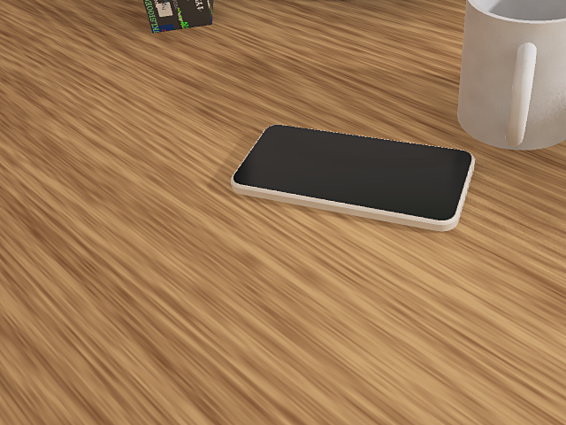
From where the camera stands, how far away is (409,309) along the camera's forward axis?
12.36 inches

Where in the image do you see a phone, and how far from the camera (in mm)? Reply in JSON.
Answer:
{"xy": [358, 175], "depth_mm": 382}

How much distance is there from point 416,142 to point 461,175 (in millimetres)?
52

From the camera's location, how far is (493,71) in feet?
1.204

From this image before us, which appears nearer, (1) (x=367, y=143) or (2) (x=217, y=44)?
(1) (x=367, y=143)

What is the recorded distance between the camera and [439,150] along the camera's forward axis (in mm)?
390

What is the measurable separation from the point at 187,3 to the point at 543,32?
13.14 inches

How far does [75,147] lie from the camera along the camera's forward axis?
45.8 centimetres

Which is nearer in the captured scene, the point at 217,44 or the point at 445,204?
the point at 445,204

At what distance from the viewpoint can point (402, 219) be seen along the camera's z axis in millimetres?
353

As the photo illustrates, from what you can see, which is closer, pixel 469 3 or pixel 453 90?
pixel 469 3

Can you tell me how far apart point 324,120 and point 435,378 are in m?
0.217

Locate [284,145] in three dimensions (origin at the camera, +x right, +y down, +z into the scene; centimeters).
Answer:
(0.1, -4.4, 41.4)

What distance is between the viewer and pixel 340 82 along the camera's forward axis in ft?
1.568

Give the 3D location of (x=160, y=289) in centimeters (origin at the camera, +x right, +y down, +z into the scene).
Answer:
(-6.8, 4.3, 34.4)

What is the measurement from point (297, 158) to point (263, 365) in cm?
15.0

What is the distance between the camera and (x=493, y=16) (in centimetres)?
34.8

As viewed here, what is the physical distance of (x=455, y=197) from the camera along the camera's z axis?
35.8 cm
